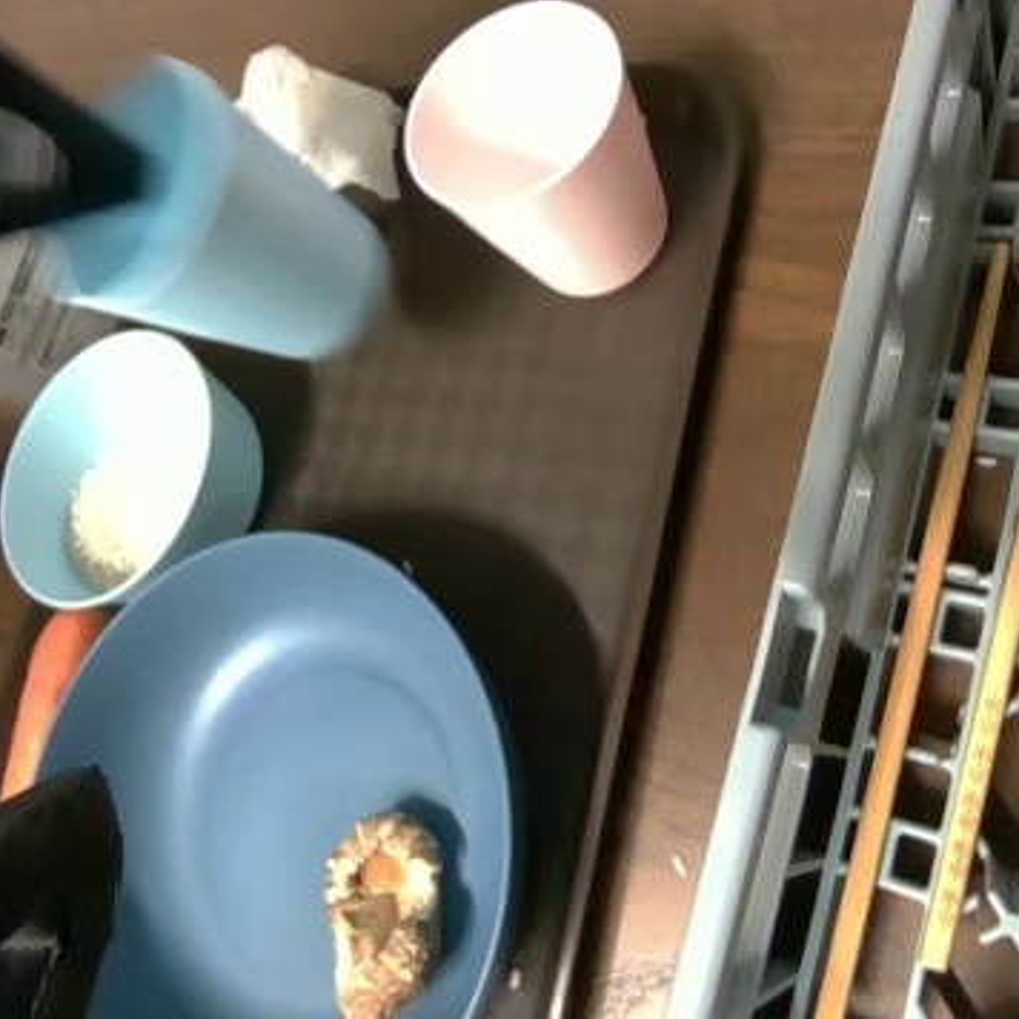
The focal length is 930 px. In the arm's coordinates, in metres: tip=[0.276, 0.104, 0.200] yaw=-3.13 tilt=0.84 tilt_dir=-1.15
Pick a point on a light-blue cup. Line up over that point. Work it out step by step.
Light-blue cup: pixel (236, 259)
Where the gripper would land: (850, 821)
Error right in the picture ≈ -0.146 m
Error up in the picture ≈ 0.156 m
Picture right, in the arm's axes = (cos(yaw), sin(yaw)) = (cos(-3.13), sin(-3.13)) = (-1.000, -0.012)
Picture up, in the arm's axes = (-sin(yaw), cos(yaw)) = (0.012, -1.000)
Move = error right * picture right + error up * picture up = -0.146 * (-1.000, -0.012) + 0.156 * (0.012, -1.000) = (0.148, -0.154) m
Goal = tip + move = (0.276, 0.104) + (0.148, -0.154) = (0.424, -0.050) m
Length of the move = sqrt(0.148^2 + (-0.154)^2) = 0.214 m
Lined up before moving (within 0.02 m)? 0.214 >= 0.02, so no
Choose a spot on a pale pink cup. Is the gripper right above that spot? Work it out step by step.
Pale pink cup: pixel (530, 155)
Where the gripper would land: (850, 821)
Error right in the picture ≈ -0.087 m
Error up in the picture ≈ 0.227 m
Picture right, in the arm's axes = (cos(yaw), sin(yaw)) = (cos(-3.13), sin(-3.13)) = (-1.000, -0.012)
Picture up, in the arm's axes = (-sin(yaw), cos(yaw)) = (0.012, -1.000)
Move = error right * picture right + error up * picture up = -0.087 * (-1.000, -0.012) + 0.227 * (0.012, -1.000) = (0.090, -0.226) m
Goal = tip + move = (0.276, 0.104) + (0.090, -0.226) = (0.366, -0.122) m
Length of the move = sqrt(0.090^2 + (-0.226)^2) = 0.243 m
Lined up (within 0.02 m)? 0.243 >= 0.02, so no
